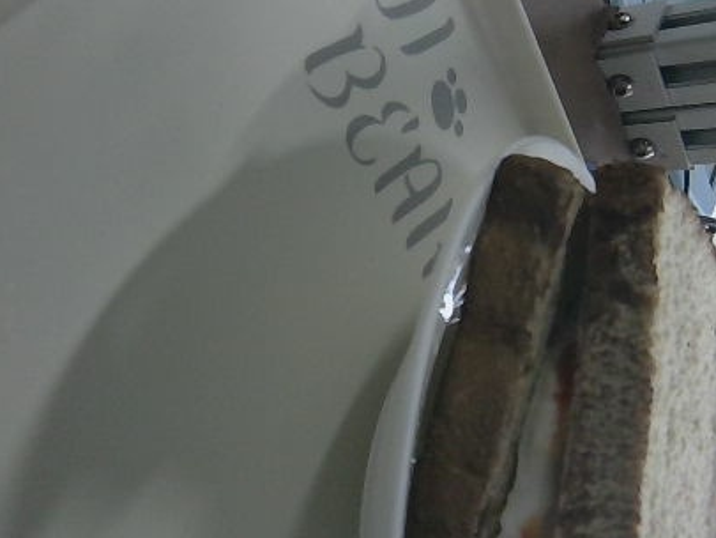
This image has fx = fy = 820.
Operator: What's the camera depth reading for the spot at (168, 6)? Spell it out.
Robot: seventeen centimetres
Operator: Report the depth value at the spot at (342, 156). Spell it out.
Robot: twenty-one centimetres
Operator: Order the spot at (106, 34) and the spot at (589, 211) by distance to the camera: which is closest?
Robot: the spot at (106, 34)
Operator: Which lies at the greater depth: the spot at (92, 199) or the spot at (674, 464)?
Robot: the spot at (674, 464)
Operator: Find the depth of the spot at (365, 206). Spell it out.
Robot: twenty-two centimetres
